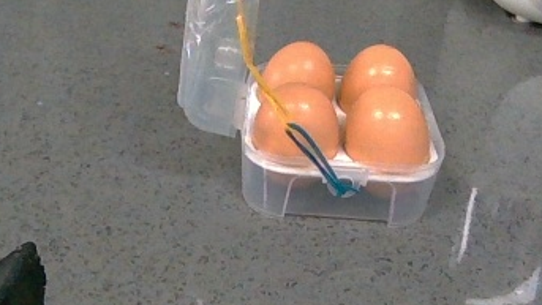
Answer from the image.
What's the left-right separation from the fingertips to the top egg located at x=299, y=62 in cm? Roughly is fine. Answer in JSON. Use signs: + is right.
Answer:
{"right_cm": 2}
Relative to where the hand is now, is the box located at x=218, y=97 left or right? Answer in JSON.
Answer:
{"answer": "left"}
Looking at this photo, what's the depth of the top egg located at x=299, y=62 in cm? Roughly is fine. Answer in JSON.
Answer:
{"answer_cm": 33}
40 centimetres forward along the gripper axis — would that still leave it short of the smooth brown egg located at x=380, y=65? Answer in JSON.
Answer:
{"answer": false}
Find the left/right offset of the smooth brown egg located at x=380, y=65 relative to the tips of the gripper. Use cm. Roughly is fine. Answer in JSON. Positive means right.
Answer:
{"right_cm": 6}
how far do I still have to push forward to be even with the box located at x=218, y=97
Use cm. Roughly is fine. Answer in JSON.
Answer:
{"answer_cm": 19}
